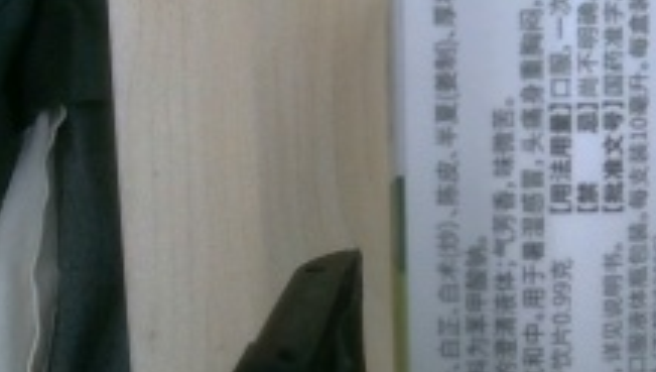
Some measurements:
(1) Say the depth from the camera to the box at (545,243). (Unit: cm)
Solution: approximately 5.7 centimeters
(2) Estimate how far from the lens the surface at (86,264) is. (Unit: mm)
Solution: approximately 241 millimeters
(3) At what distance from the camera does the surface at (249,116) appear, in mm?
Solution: approximately 157 millimeters
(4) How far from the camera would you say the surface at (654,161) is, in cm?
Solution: approximately 5.6 centimeters
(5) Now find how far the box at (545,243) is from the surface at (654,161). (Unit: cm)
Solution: approximately 1.2 centimeters
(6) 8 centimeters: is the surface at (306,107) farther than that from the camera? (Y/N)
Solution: Y
